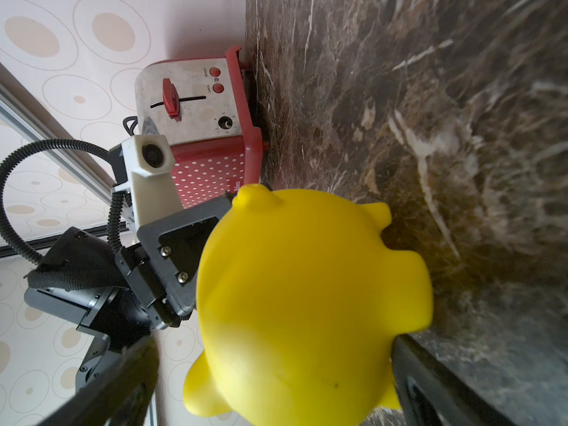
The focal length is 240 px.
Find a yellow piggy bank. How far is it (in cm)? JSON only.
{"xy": [309, 298], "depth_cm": 8.8}
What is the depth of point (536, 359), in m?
0.080
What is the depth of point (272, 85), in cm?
30.7
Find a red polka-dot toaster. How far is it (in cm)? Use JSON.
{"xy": [191, 99], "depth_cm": 35.1}
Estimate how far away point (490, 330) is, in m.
0.094
